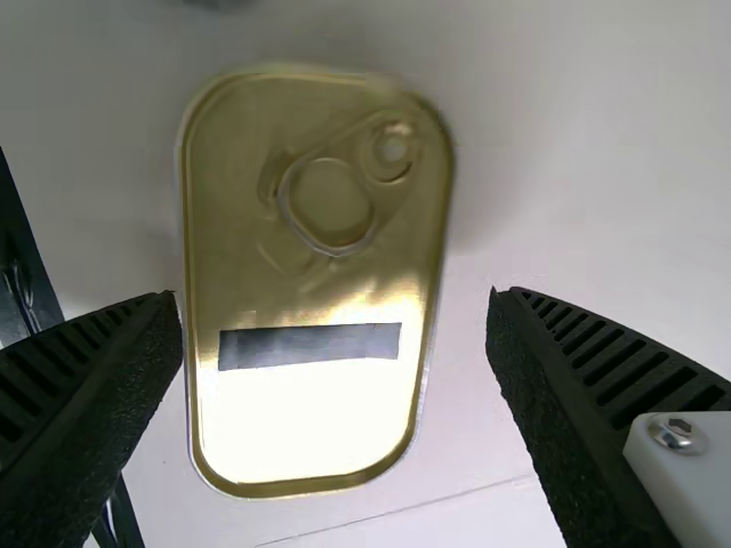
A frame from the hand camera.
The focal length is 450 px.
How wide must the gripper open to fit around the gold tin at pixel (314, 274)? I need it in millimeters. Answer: About 82 mm
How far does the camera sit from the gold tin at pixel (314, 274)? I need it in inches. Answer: About 5.1 in
